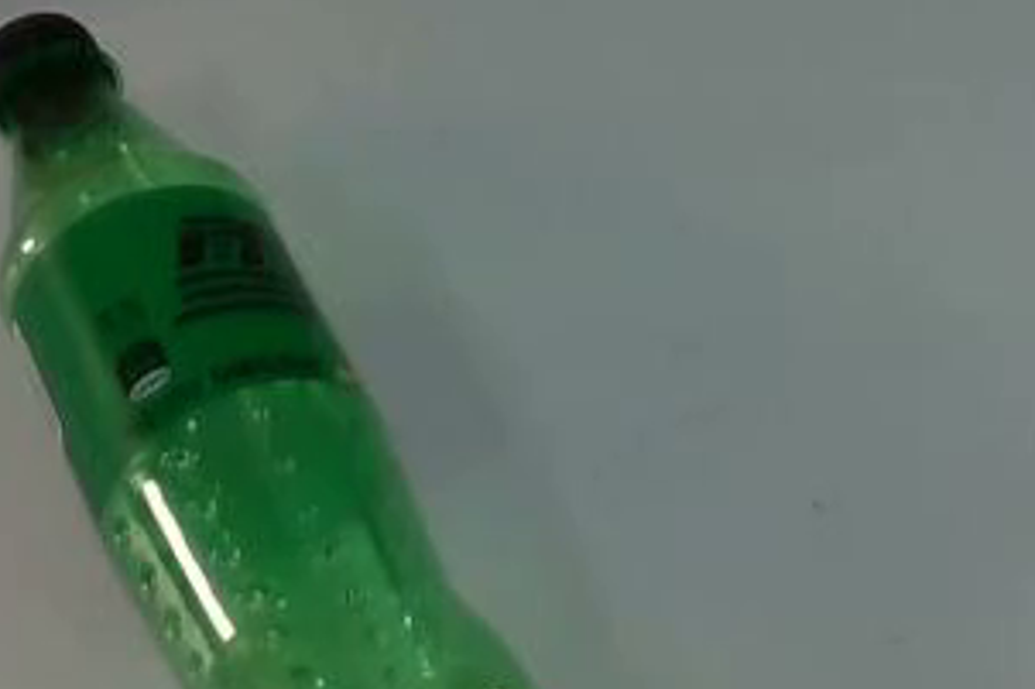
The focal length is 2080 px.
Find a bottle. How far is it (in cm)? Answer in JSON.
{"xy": [231, 454], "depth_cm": 40.0}
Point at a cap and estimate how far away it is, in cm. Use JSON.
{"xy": [39, 59], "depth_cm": 49.2}
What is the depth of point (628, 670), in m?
0.435
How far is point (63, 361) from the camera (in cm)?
43.0
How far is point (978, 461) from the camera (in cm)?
46.7
